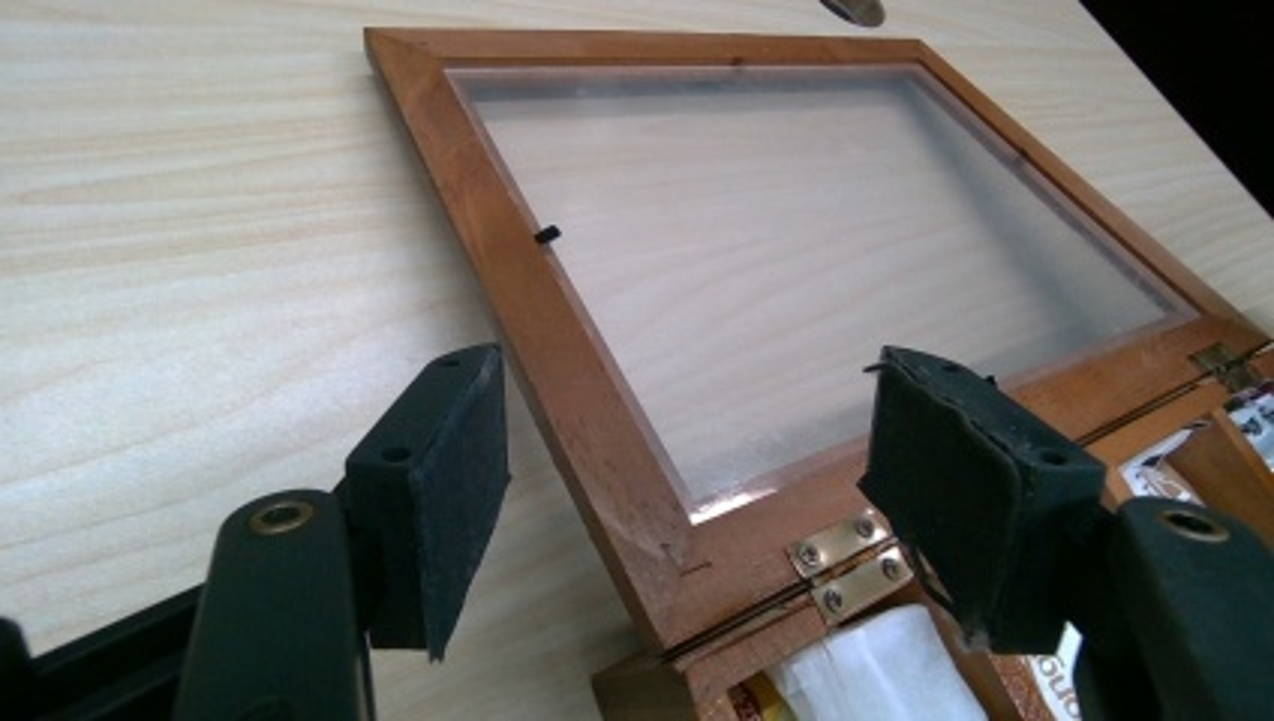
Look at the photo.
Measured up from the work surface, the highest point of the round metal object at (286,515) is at 7 centimetres.
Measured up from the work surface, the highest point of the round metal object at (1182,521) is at 11 centimetres.
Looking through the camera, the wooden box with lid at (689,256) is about 22 centimetres away.
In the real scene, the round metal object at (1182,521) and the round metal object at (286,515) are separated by 11 centimetres, point to point.
